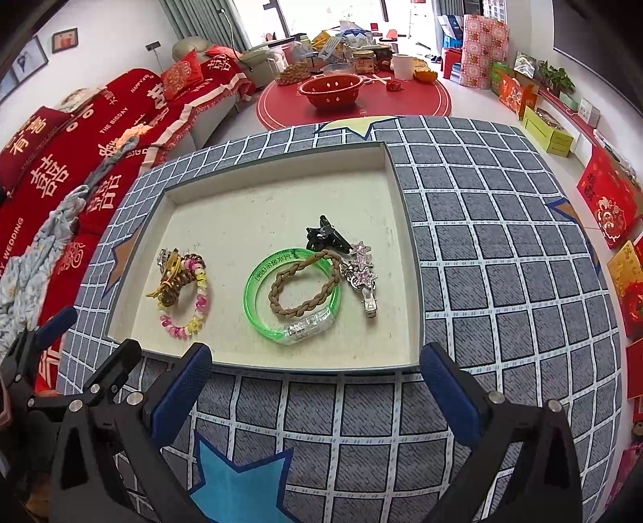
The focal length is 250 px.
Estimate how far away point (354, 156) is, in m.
0.232
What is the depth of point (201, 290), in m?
0.197
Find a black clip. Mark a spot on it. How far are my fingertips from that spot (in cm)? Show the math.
Where the fingertips would meet: at (316, 343), depth ≈ 12.9 cm
Black clip: at (322, 238), depth ≈ 19.0 cm
Forward = object depth − fingertip depth = 19.0 − 12.9 = 6.1 cm
Right of the fingertips ≈ 0.5 cm
Down from the fingertips ≈ -6.5 cm
Distance = √(forward² + right² + down²) = √(6.1² + 0.5² + (-6.5)²) = 8.9 cm
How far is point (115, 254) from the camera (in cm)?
30.4
